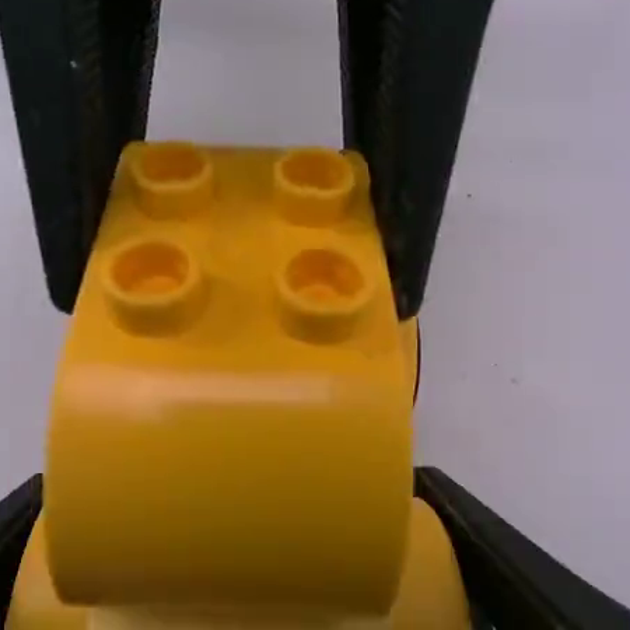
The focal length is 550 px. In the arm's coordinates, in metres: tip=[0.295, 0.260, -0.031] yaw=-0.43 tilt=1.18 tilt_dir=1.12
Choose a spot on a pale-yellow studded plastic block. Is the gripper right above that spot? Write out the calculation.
Pale-yellow studded plastic block: pixel (228, 447)
Where the gripper would land: (239, 501)
Offset right in the image ≈ -0.003 m
Offset up in the image ≈ -0.015 m, ignoring height (the point only appears above the landing spot because of the viewpoint)
Image right, in the arm's axes = (cos(yaw), sin(yaw)) = (cos(-0.43), sin(-0.43)) = (0.909, -0.417)
Image up, in the arm's axes = (-sin(yaw), cos(yaw)) = (0.417, 0.909)
Move = offset right · image right + offset up · image up = -0.003 · (0.909, -0.417) + (-0.015) · (0.417, 0.909) = (-0.009, -0.012) m
Goal = tip + move = (0.295, 0.260) + (-0.009, -0.012) = (0.286, 0.248) m
Length of the move = √((-0.009)² + (-0.012)²) = 0.015 m
Lined up (within 0.02 m)? 0.015 < 0.02, so yes
